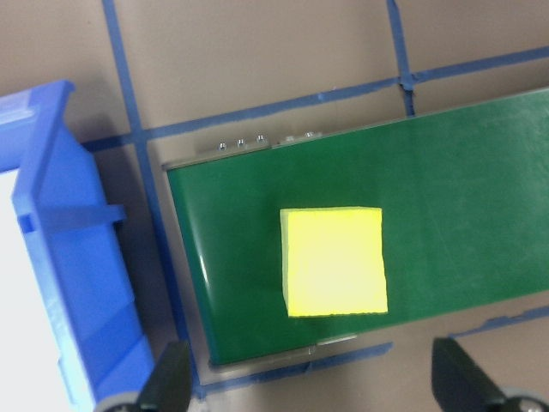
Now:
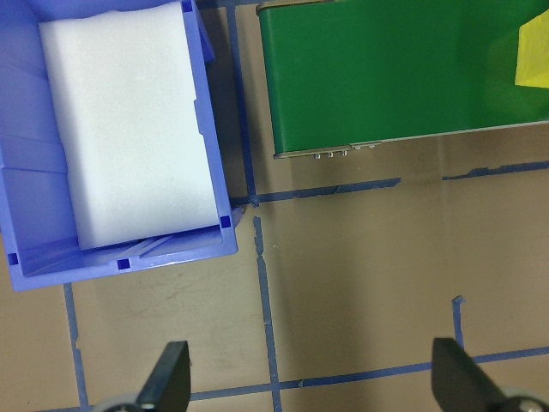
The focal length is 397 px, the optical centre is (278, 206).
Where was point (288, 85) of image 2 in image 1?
[216, 273]
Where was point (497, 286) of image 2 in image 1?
out of view
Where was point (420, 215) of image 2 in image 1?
[424, 388]
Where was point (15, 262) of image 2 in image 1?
out of view
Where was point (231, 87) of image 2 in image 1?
[152, 248]
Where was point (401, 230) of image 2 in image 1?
[401, 410]
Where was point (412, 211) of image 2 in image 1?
[412, 384]
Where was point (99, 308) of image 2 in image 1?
out of view
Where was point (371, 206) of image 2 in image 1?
[356, 383]
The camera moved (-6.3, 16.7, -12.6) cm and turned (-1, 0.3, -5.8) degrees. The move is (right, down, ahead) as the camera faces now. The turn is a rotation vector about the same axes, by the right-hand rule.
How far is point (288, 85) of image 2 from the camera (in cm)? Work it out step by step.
Same point in image 1: (216, 273)
Lens distortion: small
With the camera's turn undone = (216, 273) rotated by (1, -0.3, 5.8) degrees = (208, 259)
Disparity in y = 259 - 85 = 174 px
Pixels from centre = 259 - 206 = 53 px
Depth = (focal length · move down - pixels from centre · move ahead) / disparity = (397 · 16.7 - 53 · (-12.6)) / 174 = (6629.9 - (-667.8)) / 174 = 7297.7 / 174 = 41.9 cm
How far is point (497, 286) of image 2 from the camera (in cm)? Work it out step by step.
Same point in image 1: out of view, so can't triangulate
Estimated depth ≈ 51.2 cm
